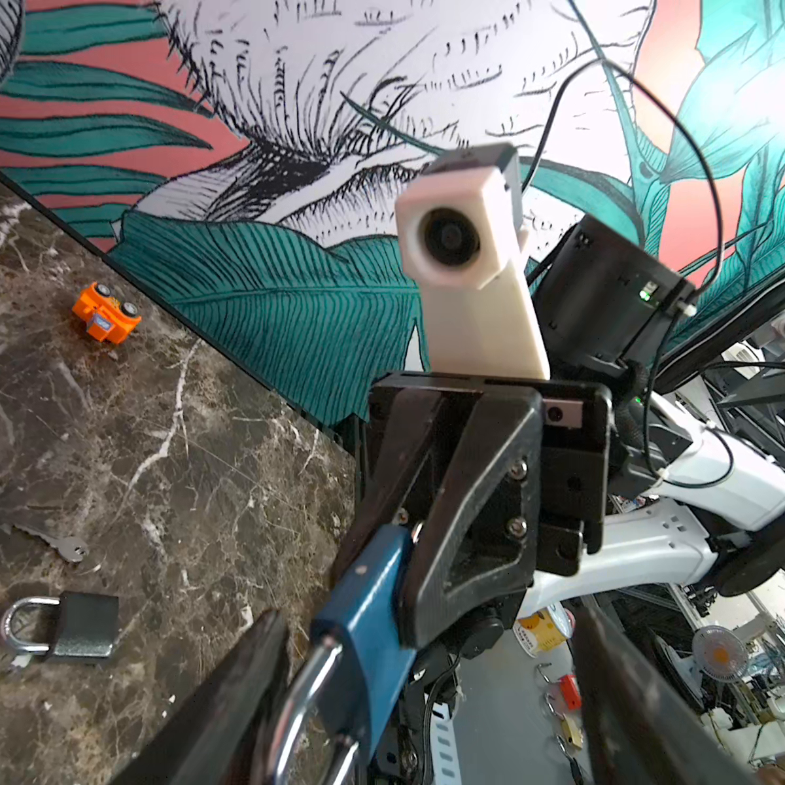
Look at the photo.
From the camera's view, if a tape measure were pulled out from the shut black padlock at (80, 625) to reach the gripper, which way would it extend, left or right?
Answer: right
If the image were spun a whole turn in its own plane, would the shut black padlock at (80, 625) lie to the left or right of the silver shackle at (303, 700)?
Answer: left
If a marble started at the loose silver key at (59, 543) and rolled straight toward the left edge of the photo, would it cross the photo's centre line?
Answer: no
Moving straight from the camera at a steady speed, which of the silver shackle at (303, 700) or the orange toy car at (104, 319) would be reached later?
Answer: the orange toy car
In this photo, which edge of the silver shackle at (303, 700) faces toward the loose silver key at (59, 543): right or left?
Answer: left
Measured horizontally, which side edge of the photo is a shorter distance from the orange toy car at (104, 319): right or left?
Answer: left
